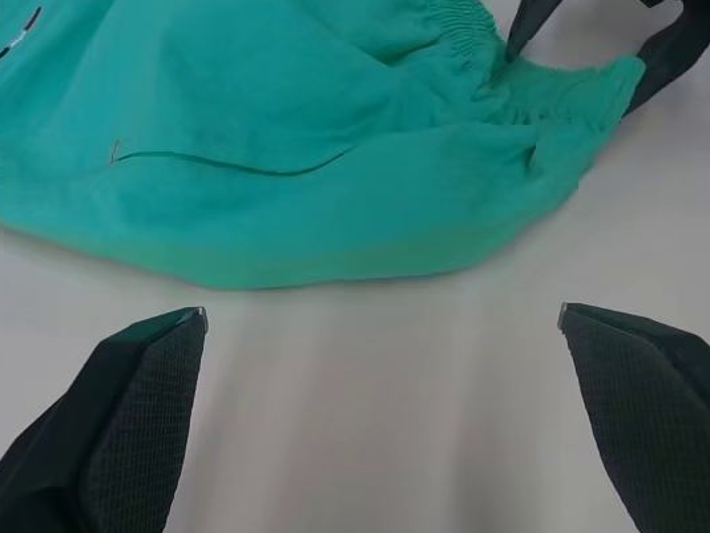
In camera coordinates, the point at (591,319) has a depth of 9.2 cm.
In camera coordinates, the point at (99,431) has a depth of 6.0 cm.
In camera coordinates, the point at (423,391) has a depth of 16.2 cm.
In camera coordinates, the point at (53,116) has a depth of 21.9 cm.
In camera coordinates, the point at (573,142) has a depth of 20.0 cm.
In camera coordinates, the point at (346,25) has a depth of 23.8 cm.
